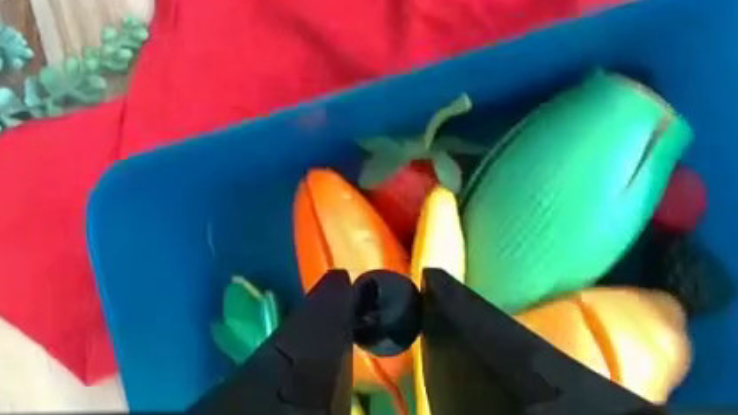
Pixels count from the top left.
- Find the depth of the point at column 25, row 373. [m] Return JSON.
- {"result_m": 0.230}
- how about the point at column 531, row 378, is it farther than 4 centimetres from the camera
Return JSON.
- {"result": true}
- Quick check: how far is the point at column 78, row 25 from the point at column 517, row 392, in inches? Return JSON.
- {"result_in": 9.5}
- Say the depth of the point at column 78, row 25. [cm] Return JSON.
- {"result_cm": 23.5}
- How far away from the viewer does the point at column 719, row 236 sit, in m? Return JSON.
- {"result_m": 0.187}
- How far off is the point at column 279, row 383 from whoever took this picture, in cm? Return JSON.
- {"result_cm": 6.4}
